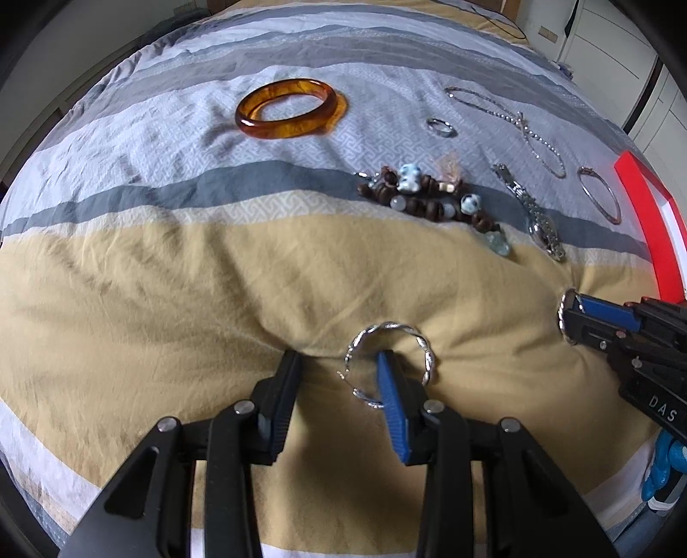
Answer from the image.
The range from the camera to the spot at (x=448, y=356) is 0.094 meters.
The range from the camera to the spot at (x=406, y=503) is 0.074 meters.
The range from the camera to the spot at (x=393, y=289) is 0.105 meters.
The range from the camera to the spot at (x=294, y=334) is 0.099 meters.
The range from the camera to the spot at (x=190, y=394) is 0.088 meters.
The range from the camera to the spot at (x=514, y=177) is 0.139 meters.
